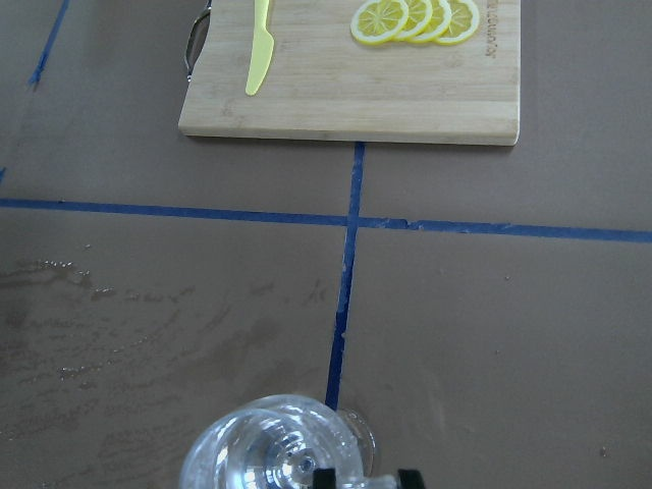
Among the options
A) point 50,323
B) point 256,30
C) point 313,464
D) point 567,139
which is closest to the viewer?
point 313,464

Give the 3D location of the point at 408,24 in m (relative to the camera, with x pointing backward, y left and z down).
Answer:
(-0.460, -0.079, -0.213)

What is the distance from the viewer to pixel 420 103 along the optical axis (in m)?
0.439

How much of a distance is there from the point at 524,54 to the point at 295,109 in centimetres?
22.9

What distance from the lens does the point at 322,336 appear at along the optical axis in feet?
1.308

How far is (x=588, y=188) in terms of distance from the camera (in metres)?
0.403

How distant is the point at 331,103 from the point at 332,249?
0.145m

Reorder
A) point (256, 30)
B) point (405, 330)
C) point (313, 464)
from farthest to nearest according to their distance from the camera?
1. point (256, 30)
2. point (405, 330)
3. point (313, 464)

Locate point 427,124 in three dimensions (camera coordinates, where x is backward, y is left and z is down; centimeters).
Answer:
(-43.0, -9.1, -10.8)

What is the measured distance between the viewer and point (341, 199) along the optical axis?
0.439 m

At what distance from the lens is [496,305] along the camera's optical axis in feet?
1.258

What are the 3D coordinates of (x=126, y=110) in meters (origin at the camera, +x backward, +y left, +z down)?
(-0.521, 0.222, -0.147)

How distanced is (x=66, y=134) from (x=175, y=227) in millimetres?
188

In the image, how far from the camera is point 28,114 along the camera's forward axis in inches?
21.47

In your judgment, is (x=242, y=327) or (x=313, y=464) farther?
(x=242, y=327)

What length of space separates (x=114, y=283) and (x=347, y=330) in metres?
0.230

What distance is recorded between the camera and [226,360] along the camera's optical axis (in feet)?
1.332

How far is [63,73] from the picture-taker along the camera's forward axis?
21.92 inches

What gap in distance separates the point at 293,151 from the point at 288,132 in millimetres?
19

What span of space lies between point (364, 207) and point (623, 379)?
245 millimetres

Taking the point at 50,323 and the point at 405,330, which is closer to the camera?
the point at 405,330

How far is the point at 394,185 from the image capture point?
43.4 centimetres

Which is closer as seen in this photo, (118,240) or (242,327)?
(242,327)
